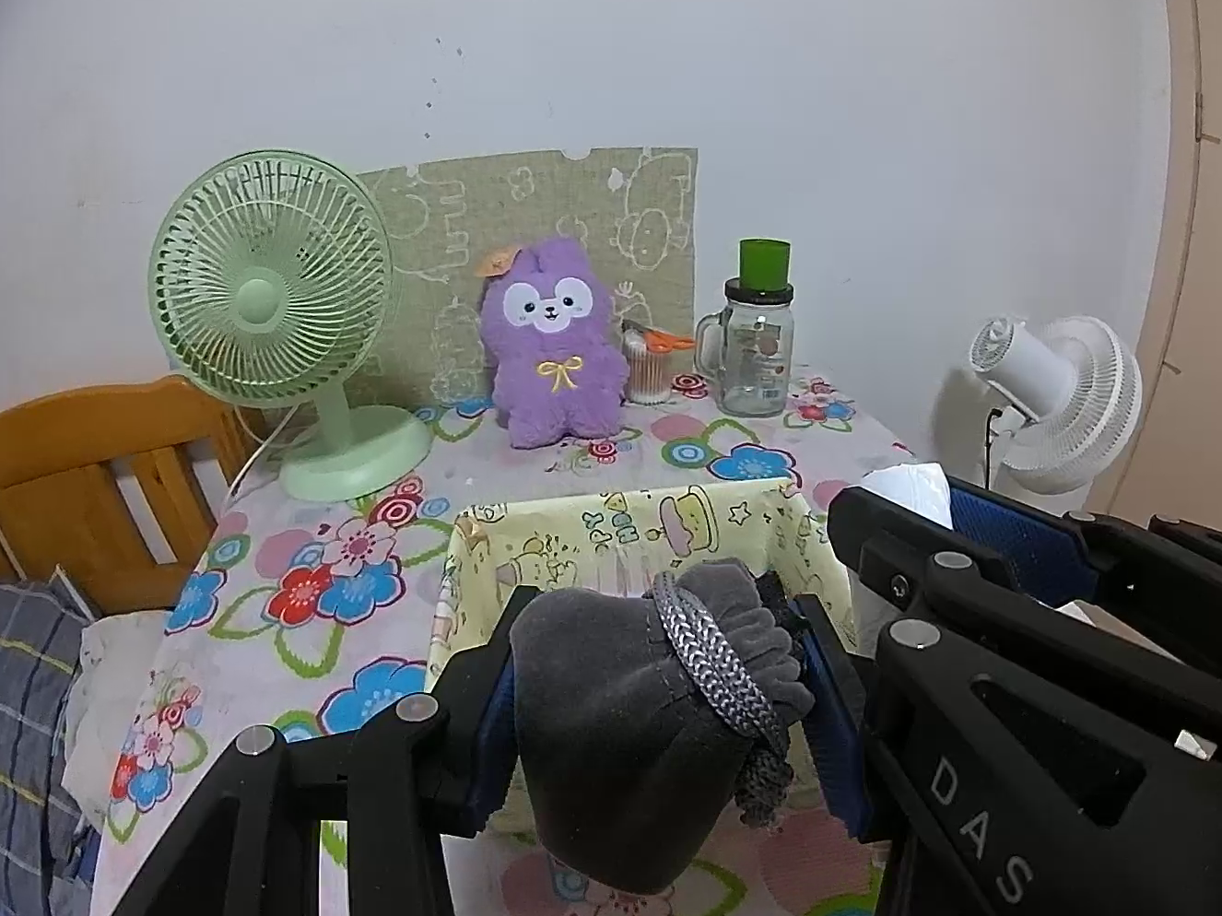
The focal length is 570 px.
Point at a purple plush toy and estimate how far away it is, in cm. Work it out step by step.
Location: (556, 346)
Endpoints: (490, 356), (612, 332)
Size in pixels = sqrt((612 - 490)**2 + (356 - 332)**2) = 124 px
Physical size ~ 12.5 cm
Depth = focal length * physical size / size in pixels = 570 * 12.5 / 124 = 57.5 cm
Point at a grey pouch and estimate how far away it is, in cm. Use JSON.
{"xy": [629, 742], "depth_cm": 7.7}
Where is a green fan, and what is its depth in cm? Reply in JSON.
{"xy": [275, 290], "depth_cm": 32.9}
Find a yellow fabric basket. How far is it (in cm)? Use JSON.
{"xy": [565, 539], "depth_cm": 31.4}
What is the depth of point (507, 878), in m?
0.206
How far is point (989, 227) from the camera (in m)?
0.730
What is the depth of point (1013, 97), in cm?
62.4
